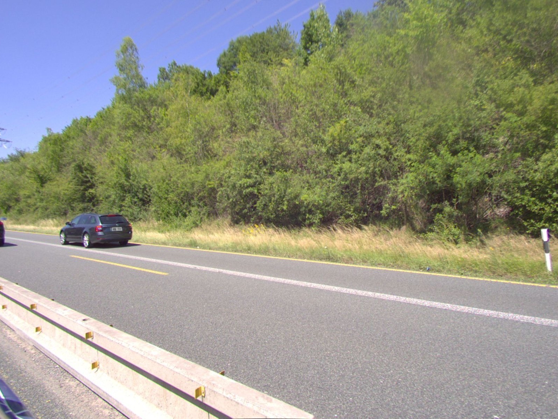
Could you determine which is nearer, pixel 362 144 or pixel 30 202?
pixel 362 144

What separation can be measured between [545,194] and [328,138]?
7653 mm

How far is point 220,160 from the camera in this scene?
79.3 feet

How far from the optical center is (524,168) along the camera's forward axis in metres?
9.78

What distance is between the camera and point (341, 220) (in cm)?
1371

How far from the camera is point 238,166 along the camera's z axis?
19.4 metres

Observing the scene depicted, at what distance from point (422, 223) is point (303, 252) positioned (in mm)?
4418

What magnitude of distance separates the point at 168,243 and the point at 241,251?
4682mm

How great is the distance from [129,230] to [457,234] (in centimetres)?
1129

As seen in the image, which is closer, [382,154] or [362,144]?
[382,154]

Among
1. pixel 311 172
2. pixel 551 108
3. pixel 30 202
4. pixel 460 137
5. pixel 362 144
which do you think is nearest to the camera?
pixel 551 108

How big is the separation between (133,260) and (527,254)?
10917mm

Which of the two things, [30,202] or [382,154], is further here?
[30,202]

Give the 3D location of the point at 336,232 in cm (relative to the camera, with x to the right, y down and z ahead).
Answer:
(228, 89, 1399)

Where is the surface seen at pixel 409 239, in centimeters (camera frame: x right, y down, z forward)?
(441, 97, 1185)

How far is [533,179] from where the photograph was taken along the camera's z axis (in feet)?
32.6

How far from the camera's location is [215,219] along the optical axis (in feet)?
63.4

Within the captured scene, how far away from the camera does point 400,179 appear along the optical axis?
14.6 meters

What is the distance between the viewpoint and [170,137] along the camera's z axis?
25076mm

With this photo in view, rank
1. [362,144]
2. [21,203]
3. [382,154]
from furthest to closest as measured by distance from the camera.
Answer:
[21,203] → [362,144] → [382,154]

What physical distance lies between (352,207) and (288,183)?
3.04 m

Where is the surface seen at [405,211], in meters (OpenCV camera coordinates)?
(4.57, 0.08, 12.76)

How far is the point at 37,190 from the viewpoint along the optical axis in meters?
38.7
